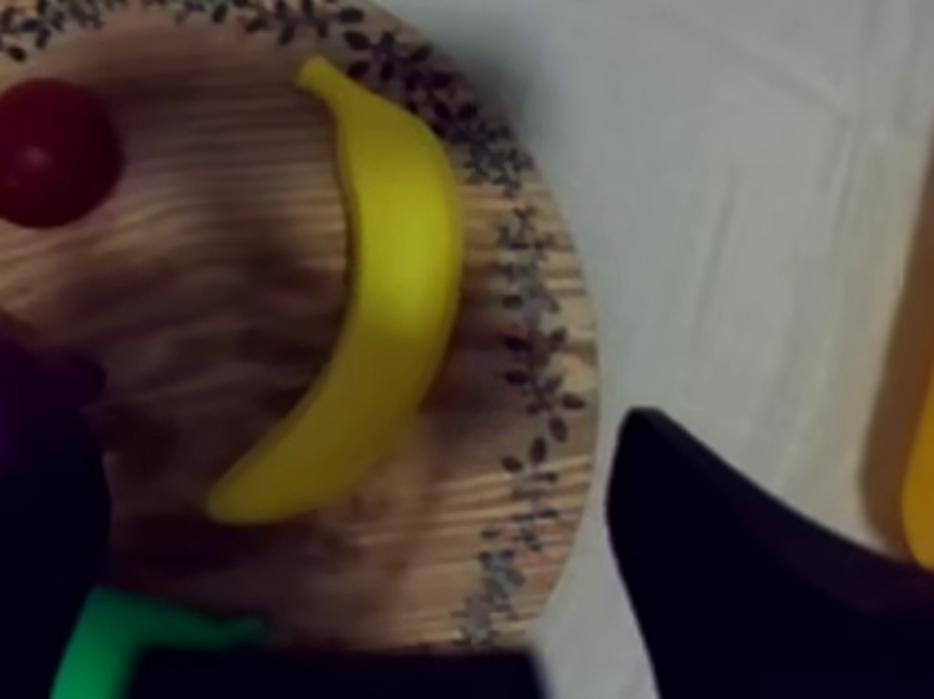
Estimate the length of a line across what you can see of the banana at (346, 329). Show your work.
True size ≈ 12.5 cm
Edges: (308, 509), (395, 107)
Size in pixels = √((395 − 308)² + (509 − 107)²) = 411 px
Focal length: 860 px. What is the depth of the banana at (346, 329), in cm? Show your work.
Distance from the camera = focal length × true size ÷ size in pixels = 860 × 12.5 ÷ 411 = 26.2 cm
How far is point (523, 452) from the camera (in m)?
0.277
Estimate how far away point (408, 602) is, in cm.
27.6
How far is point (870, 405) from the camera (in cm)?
30.1
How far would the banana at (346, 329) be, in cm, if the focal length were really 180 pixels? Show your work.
Distance from the camera = focal length × true size ÷ size in pixels = 180 × 12.5 ÷ 411 = 5.5 cm
